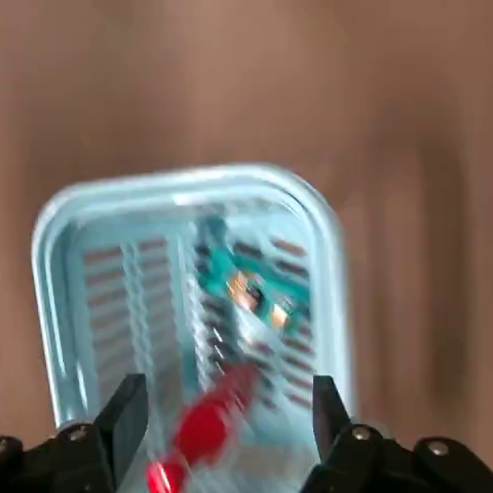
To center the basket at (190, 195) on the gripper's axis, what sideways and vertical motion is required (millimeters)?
33 millimeters left, then 76 millimeters up
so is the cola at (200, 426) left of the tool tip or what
yes
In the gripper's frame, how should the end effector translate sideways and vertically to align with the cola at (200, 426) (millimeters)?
37 millimeters left, then 120 millimeters down
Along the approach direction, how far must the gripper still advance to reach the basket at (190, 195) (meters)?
around 0.118 meters
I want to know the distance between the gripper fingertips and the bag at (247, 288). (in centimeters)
around 29.1 centimeters
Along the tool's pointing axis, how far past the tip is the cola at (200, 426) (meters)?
around 0.172 meters
